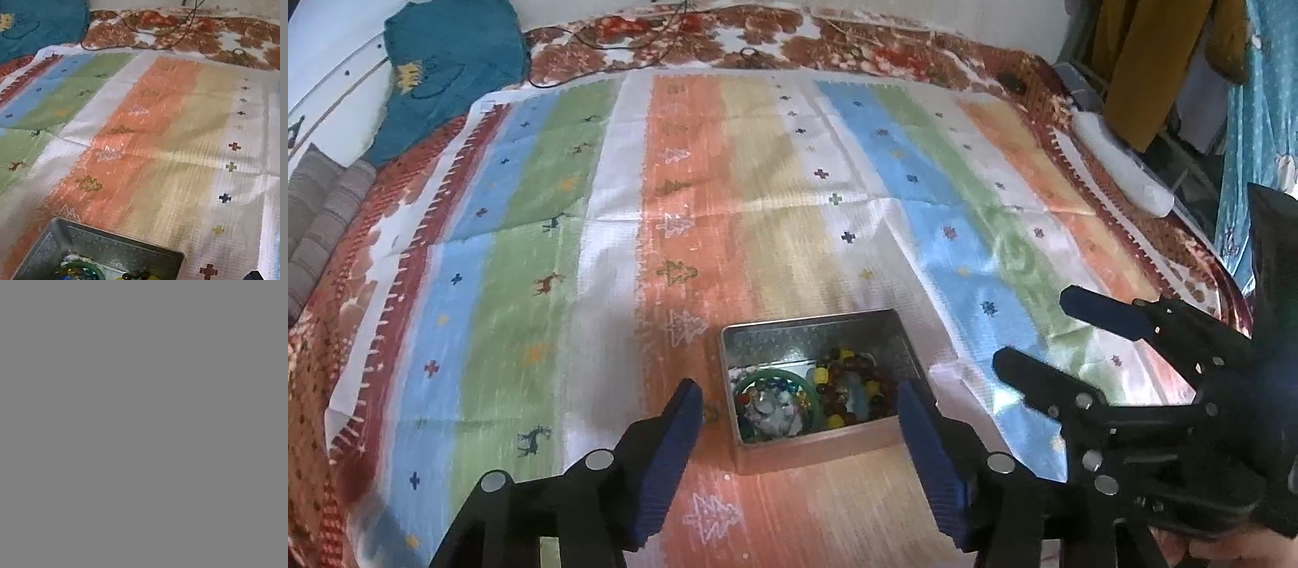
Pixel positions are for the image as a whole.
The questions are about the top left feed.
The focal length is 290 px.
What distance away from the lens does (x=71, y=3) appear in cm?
104.7

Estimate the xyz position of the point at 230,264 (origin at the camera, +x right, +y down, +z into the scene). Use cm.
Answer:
(9.9, 13.4, 28.8)

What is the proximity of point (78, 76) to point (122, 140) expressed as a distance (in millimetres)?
305

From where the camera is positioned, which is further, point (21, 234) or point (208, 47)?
point (208, 47)

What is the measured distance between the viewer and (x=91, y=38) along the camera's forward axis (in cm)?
94.9

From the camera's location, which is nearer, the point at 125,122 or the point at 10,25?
the point at 125,122

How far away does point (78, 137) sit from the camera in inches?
19.86

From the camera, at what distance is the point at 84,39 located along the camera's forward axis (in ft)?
3.119

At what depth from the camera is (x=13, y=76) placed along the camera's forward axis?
0.790 metres

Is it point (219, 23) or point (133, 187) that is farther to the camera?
point (219, 23)

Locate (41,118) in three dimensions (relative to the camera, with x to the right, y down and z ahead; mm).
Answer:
(-195, -50, 565)

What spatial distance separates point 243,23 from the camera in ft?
2.993

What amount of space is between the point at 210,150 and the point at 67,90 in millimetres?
370

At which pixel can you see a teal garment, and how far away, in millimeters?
(39, 9), 997 millimeters

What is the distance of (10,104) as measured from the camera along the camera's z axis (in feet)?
2.107

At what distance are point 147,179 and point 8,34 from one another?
0.824m

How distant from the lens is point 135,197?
388mm

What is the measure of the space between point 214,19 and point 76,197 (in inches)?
33.19
